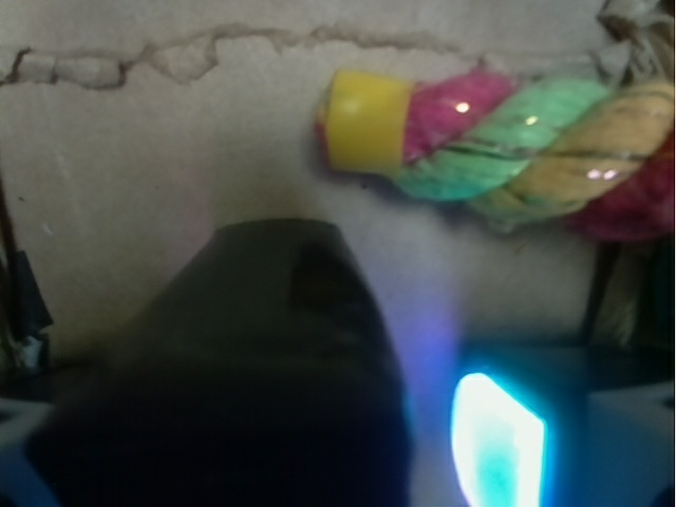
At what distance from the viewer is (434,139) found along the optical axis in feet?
0.131

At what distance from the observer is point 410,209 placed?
0.054 meters

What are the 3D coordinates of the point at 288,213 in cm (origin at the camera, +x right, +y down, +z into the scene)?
(-0.5, -0.7, 5.2)

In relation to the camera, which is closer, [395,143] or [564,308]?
[395,143]

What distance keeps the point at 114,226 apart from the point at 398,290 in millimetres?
45

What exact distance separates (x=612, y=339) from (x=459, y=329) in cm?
2.8

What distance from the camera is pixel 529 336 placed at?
64 millimetres

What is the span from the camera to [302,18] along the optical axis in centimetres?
4.5

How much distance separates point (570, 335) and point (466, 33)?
58 millimetres

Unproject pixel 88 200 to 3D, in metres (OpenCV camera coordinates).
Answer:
(-0.033, -0.008, 0.048)

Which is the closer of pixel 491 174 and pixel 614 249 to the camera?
pixel 491 174

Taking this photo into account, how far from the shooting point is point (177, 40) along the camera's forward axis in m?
0.043

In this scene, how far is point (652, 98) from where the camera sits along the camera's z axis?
3.0 cm

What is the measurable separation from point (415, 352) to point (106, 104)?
2.42 inches

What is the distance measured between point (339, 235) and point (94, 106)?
38 millimetres

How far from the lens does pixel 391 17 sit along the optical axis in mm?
46

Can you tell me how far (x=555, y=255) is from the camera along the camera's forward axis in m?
0.060

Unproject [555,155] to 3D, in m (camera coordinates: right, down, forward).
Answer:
(0.024, -0.011, 0.035)

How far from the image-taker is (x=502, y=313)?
0.062 metres

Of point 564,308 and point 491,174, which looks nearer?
point 491,174

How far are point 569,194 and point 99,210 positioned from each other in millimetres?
59
